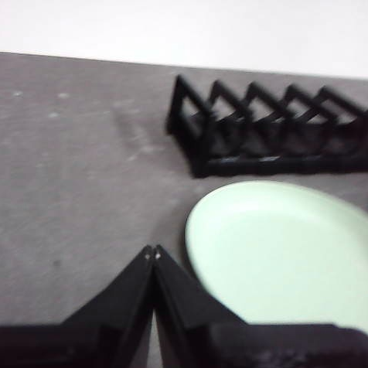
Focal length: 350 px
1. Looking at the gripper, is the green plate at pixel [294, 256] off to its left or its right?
Right
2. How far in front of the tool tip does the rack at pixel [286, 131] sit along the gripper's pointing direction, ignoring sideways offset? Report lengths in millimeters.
369 millimeters
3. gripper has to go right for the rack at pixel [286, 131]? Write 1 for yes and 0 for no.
1
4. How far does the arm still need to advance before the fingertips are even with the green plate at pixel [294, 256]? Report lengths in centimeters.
16.3 centimeters
